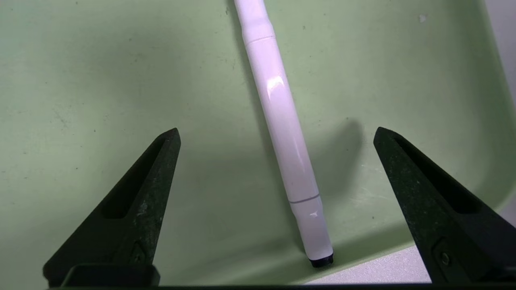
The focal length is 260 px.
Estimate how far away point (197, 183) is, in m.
0.146
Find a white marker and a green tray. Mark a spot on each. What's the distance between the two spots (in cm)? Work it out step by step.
White marker: at (282, 121), depth ≈ 13.1 cm
Green tray: at (100, 80), depth ≈ 14.2 cm
Offset across the image ≈ 10.2 cm
Depth offset = 14.2 - 13.1 = 1.1 cm
Total distance = √(offset across the image² + depth offset²) = √(10.2² + 1.1²) = 10.3 cm
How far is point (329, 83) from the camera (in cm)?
14.1
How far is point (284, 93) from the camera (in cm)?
13.0
